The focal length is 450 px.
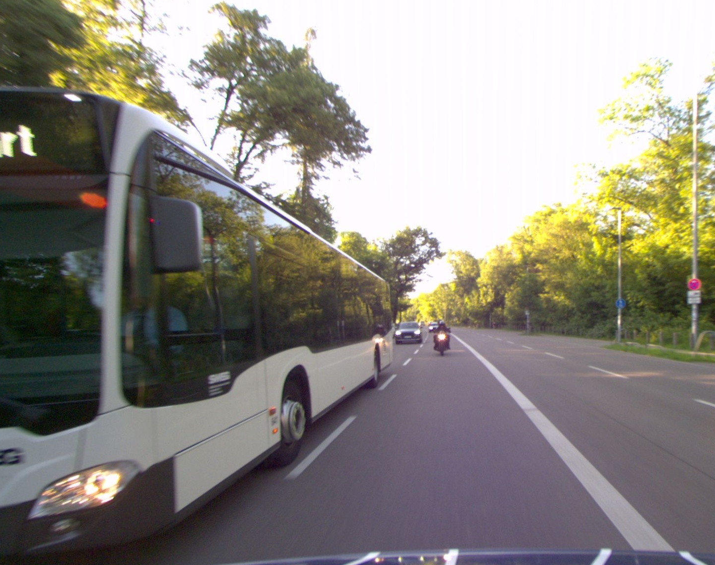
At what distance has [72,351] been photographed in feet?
18.6

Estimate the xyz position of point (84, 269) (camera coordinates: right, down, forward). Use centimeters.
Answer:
(-155, -6, 311)

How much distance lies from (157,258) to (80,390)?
2.84 ft

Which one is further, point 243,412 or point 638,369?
point 638,369

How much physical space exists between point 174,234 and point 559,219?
50.0 metres

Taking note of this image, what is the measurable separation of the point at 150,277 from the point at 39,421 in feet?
3.17

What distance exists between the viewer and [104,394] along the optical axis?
2.81m

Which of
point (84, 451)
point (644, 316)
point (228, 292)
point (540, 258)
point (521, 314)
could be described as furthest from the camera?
point (521, 314)

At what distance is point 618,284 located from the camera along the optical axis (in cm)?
2929

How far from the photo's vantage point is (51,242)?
3.21 meters

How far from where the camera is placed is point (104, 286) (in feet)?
9.59

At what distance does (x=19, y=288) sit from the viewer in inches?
126

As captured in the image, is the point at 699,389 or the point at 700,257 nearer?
the point at 699,389

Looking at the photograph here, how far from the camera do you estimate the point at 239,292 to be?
4.16 metres

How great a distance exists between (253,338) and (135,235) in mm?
1600

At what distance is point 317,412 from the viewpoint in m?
6.10

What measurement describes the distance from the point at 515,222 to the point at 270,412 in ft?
215

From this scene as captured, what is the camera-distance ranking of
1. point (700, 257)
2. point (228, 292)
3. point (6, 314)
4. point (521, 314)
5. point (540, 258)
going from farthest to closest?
point (521, 314) → point (540, 258) → point (700, 257) → point (6, 314) → point (228, 292)

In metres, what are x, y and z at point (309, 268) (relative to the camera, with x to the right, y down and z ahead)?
(-0.56, -0.16, 6.20)

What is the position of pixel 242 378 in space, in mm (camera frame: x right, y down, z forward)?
(-942, 842, 4139)

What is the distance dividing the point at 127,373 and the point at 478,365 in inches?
527

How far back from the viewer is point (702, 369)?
10874 millimetres

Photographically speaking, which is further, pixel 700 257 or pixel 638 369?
pixel 700 257
